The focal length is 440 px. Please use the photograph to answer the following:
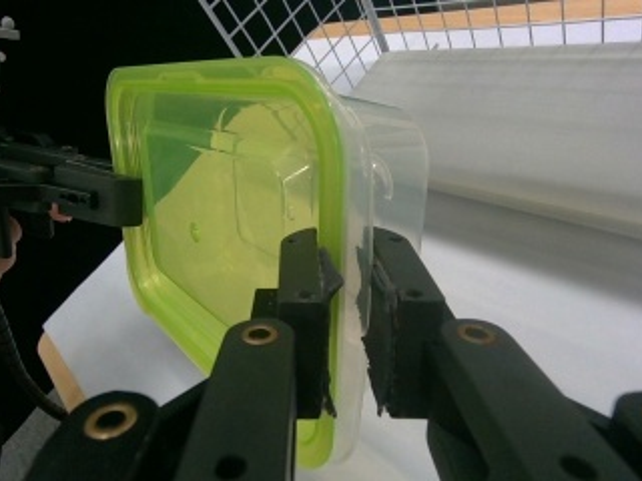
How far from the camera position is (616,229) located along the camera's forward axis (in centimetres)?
25.1

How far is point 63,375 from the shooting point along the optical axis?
0.425 metres

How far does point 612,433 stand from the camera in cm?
5.5

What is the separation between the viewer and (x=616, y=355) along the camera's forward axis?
220 mm

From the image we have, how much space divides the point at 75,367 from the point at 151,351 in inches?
3.86

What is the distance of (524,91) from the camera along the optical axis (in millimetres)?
345

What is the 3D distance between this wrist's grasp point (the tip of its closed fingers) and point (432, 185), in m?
0.238

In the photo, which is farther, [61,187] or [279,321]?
[61,187]

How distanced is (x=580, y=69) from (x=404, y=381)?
0.348 meters

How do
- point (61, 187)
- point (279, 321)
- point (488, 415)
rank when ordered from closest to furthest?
point (488, 415)
point (279, 321)
point (61, 187)

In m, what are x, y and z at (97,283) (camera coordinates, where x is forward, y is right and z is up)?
(0.478, -0.252, -0.049)

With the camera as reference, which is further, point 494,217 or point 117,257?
point 117,257

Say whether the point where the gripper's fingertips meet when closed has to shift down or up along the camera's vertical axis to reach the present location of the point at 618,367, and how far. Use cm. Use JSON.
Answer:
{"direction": "down", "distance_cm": 5.4}

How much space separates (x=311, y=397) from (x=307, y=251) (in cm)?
3.1

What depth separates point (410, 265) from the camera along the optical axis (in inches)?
3.53

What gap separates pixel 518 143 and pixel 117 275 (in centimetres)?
41.1

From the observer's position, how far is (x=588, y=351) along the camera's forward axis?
0.744 ft

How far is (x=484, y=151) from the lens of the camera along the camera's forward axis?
32.4cm

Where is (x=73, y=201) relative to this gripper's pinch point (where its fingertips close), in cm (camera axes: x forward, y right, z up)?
(10.4, -13.1, 2.9)

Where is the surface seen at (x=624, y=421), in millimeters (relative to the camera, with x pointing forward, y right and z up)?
(54, 37, -22)

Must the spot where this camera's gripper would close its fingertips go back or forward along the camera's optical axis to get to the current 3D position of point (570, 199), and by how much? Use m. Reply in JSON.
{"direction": "forward", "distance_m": 0.153}

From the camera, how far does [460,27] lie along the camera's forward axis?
449 mm

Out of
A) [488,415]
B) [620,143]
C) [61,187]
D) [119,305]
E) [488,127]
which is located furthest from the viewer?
[119,305]

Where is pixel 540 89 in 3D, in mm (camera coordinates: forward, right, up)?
(338, 168, 116)

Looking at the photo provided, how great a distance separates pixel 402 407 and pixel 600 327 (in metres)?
0.201

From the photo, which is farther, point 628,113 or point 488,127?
point 488,127

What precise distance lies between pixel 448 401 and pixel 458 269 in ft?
0.757
